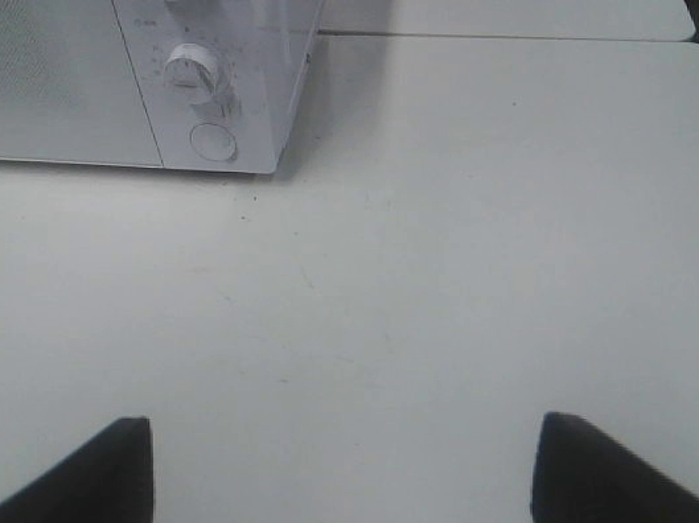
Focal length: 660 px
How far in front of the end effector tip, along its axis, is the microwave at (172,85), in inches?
Around 14.8in to go.
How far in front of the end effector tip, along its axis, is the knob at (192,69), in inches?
Around 14.4in to go.
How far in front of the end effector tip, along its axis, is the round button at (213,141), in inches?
Around 16.4in to go.
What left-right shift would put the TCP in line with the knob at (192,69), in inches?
About 3.7in left.
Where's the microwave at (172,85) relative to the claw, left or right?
Left, I think.
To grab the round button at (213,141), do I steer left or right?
The round button at (213,141)? left.
